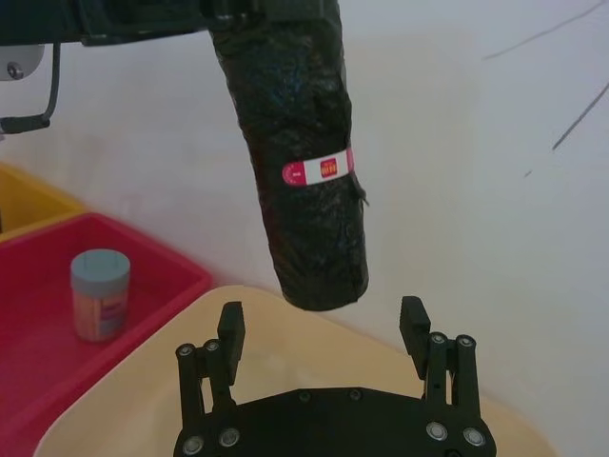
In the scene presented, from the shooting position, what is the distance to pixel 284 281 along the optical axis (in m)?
0.183

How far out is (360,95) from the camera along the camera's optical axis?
12.18 inches

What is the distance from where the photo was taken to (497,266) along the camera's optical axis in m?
0.315

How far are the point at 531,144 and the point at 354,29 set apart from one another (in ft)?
0.534

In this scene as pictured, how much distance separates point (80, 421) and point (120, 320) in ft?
0.460

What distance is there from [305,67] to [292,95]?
11mm

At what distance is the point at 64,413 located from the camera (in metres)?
0.225

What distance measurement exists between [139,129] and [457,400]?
0.397 meters

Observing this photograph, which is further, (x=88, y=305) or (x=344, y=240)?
(x=88, y=305)

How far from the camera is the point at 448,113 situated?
292mm

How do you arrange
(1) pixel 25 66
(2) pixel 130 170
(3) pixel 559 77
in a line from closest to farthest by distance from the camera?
1. (1) pixel 25 66
2. (3) pixel 559 77
3. (2) pixel 130 170

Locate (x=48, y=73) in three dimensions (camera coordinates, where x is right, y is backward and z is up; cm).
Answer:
(-29.6, -42.5, 17.8)

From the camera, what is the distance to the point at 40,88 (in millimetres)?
437

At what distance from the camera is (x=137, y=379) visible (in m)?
0.289

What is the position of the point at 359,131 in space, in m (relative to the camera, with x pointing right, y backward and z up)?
(0.045, -0.318, 0.082)

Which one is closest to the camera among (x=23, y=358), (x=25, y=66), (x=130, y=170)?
(x=25, y=66)

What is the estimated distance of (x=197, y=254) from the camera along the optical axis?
42.8 cm

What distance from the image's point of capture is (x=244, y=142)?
14.15 inches

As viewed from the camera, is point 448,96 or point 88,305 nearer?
point 448,96

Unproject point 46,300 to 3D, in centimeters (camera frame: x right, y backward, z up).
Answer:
(-27.3, -38.8, -7.5)

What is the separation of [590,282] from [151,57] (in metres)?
0.439

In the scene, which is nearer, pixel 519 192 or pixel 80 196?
pixel 519 192

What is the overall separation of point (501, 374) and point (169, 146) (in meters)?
0.394
